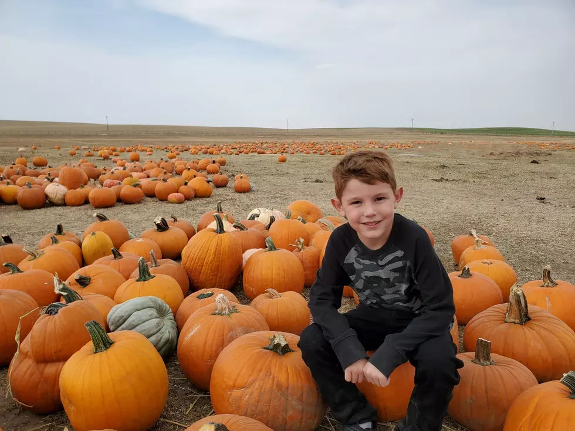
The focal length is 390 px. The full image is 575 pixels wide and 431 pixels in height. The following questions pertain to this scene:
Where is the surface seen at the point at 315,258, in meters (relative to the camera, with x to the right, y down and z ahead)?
(0.30, 0.47, 4.20)

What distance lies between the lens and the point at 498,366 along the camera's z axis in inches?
88.1

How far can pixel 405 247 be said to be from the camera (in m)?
2.15

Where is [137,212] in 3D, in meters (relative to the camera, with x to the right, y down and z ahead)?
(-2.89, -0.06, 7.42)

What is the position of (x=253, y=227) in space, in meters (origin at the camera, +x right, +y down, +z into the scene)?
(-0.43, 0.15, 4.82)

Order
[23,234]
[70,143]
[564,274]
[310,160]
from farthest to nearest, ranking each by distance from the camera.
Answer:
[70,143] → [310,160] → [23,234] → [564,274]

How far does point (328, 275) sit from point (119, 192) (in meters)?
7.01

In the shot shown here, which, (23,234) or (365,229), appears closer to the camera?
(365,229)

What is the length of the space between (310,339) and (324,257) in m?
0.49

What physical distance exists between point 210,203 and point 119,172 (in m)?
3.18

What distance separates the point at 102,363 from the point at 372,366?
1.44 m

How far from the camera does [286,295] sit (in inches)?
124

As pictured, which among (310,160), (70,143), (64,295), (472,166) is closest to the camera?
(64,295)

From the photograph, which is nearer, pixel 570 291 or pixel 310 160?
pixel 570 291

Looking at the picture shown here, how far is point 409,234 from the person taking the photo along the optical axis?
2146mm

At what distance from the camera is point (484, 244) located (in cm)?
449

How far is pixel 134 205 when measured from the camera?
26.3 ft

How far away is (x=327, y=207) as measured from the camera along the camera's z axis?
7.61 m

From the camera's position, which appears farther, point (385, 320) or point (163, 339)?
point (163, 339)

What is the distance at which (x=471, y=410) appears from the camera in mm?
2170

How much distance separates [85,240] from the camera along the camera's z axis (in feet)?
14.4

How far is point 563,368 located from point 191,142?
110ft

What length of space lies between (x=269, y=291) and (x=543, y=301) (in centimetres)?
218
